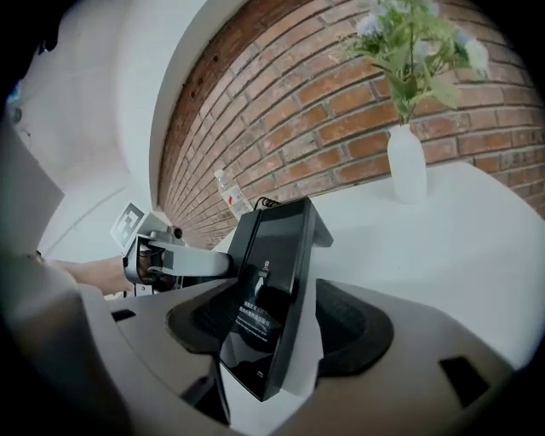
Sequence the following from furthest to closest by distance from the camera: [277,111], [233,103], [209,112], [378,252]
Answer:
[209,112] → [233,103] → [277,111] → [378,252]

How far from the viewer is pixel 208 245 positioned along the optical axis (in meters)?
1.39

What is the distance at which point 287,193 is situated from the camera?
467 mm

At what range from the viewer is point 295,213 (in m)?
0.14

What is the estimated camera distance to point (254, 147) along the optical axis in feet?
1.39

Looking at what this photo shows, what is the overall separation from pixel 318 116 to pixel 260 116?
0.598ft

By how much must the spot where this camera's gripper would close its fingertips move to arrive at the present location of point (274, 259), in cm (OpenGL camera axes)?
(0.8, 1.3, -1.1)

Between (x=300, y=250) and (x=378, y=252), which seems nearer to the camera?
(x=300, y=250)

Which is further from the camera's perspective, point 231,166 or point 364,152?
point 231,166

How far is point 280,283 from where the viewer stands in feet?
0.35

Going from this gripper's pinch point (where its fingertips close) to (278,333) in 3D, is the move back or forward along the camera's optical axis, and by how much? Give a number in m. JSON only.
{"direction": "back", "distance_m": 0.030}

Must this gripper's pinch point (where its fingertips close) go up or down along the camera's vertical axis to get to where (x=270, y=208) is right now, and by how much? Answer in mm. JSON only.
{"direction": "up", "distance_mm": 65}

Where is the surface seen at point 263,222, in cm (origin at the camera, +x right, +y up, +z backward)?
(-1.2, -0.7, -15.9)

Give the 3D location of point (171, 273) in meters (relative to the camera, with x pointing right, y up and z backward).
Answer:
(-0.111, -0.062, -0.112)

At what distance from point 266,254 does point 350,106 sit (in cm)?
37.4

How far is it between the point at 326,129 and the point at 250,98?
0.26m

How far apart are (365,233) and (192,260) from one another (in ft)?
0.96

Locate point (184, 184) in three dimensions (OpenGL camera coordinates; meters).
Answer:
(-0.686, 0.255, -0.862)

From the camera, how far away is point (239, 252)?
0.483 feet

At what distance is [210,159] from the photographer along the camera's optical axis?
1.862ft

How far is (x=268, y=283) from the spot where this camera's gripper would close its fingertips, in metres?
0.01

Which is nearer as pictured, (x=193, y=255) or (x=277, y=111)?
(x=193, y=255)

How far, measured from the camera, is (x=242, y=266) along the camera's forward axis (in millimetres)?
135

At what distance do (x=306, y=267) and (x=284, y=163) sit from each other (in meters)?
0.37

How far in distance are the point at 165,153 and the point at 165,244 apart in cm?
111.5

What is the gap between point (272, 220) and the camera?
150 mm

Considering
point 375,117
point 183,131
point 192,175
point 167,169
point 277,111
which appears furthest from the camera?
point 167,169
